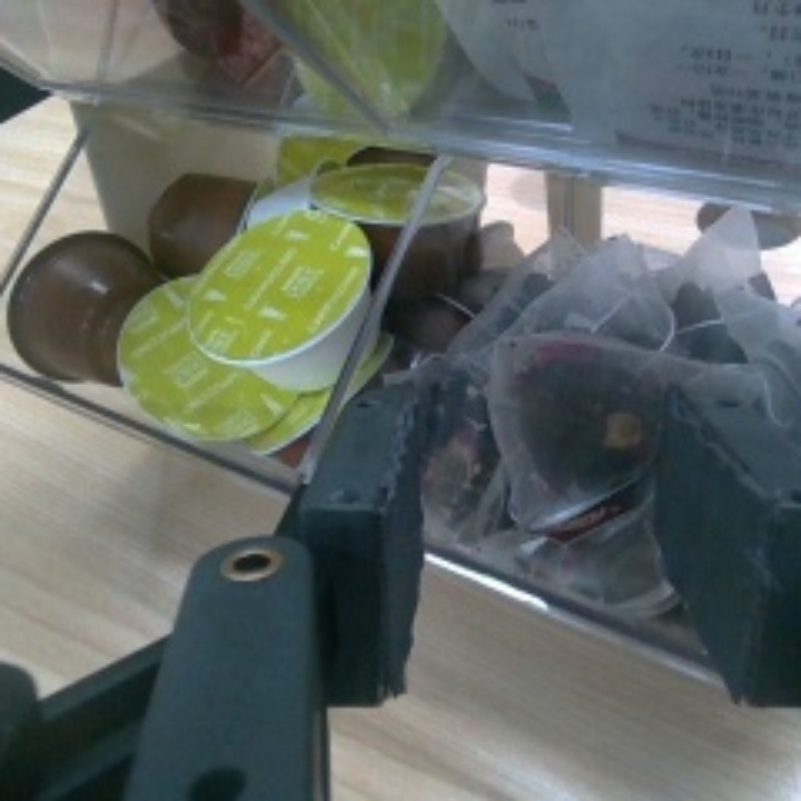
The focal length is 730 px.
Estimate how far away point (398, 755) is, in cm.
19.9
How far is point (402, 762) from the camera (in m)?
0.20
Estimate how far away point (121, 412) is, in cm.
21.1
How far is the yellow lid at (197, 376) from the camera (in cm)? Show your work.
Real size ~ 5.2 cm
Opposite edges: (137, 303), (246, 435)
Apparent size = sqrt((246 - 137)**2 + (435 - 303)**2) = 171 px
Distance from the camera = focal length * real size / apparent size = 730 * 5.2 / 171 = 22.2 cm
